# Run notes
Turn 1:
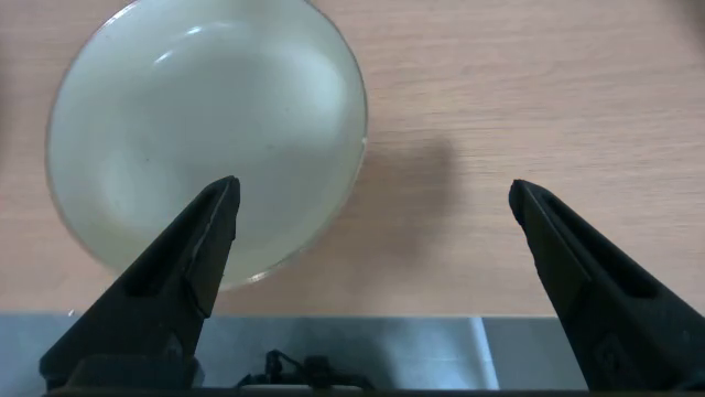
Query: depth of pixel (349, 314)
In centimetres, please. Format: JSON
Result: {"result_cm": 16.2}
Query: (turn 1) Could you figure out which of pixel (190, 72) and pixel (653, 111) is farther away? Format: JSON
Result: {"result": "pixel (190, 72)"}
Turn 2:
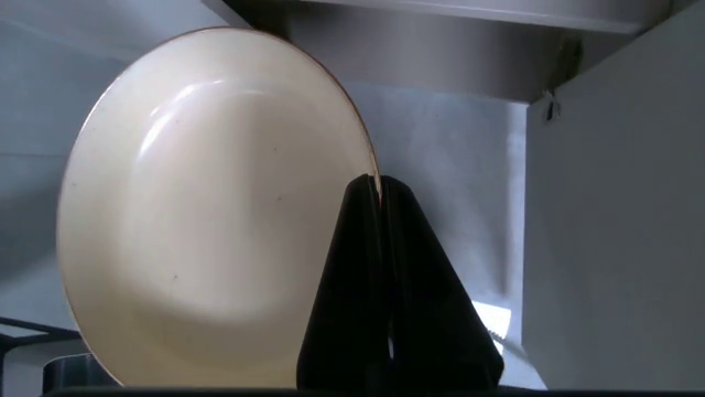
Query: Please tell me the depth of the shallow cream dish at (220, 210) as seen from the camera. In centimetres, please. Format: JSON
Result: {"result_cm": 18.2}
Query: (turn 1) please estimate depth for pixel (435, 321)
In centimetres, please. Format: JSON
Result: {"result_cm": 15.9}
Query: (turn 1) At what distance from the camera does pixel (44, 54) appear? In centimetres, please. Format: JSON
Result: {"result_cm": 22.1}
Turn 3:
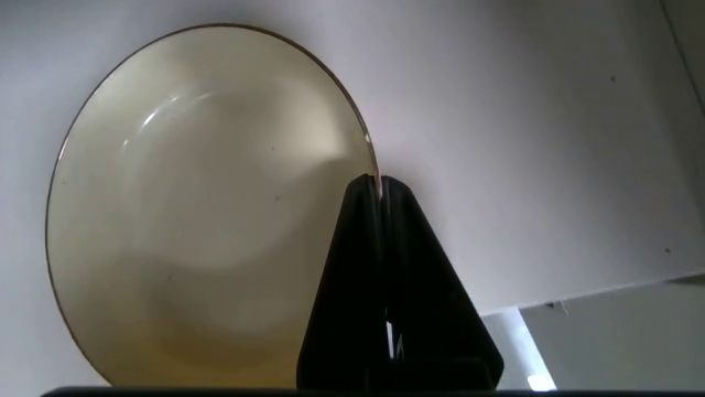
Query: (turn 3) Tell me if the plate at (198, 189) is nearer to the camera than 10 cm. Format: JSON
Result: {"result": false}
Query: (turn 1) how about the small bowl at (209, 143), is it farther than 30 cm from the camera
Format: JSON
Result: {"result": false}
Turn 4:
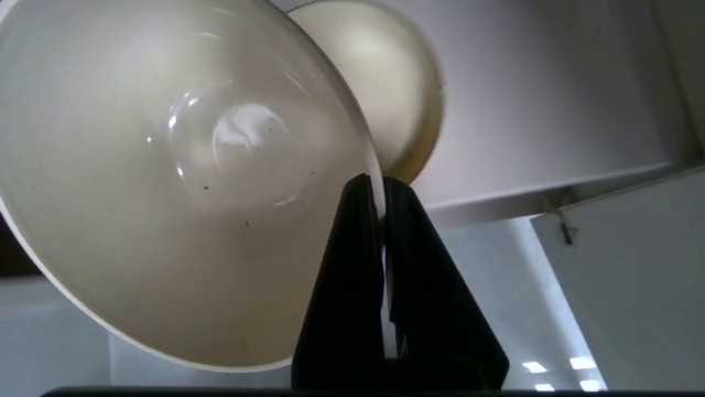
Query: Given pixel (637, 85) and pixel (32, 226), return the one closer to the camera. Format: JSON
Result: {"result": "pixel (32, 226)"}
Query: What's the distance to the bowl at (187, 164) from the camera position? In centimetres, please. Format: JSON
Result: {"result_cm": 20.1}
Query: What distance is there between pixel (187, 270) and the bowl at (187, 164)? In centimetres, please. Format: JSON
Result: {"result_cm": 5.8}
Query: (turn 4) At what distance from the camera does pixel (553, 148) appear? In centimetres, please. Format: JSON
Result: {"result_cm": 21.2}
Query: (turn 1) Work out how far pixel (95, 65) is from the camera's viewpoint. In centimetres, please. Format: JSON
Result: {"result_cm": 18.7}
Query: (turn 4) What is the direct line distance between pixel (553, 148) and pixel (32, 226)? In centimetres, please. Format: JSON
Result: {"result_cm": 27.2}
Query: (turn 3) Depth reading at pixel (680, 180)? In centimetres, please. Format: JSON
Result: {"result_cm": 14.5}
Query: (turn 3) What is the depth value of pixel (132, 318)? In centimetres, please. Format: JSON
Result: {"result_cm": 15.8}
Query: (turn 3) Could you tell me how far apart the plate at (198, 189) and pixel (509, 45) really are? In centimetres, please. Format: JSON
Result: {"result_cm": 16.0}
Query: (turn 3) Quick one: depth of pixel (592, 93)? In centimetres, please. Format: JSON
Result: {"result_cm": 15.7}
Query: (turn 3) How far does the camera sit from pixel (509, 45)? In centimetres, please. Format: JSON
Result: {"result_cm": 16.8}
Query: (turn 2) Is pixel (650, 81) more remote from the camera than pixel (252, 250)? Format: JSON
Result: {"result": true}
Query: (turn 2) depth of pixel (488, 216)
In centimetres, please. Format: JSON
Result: {"result_cm": 69.0}
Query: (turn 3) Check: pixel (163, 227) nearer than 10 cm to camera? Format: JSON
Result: {"result": false}
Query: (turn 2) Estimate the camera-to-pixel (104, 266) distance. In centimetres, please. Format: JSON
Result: {"result_cm": 17.1}
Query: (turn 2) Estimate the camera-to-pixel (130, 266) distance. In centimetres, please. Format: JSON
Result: {"result_cm": 17.7}
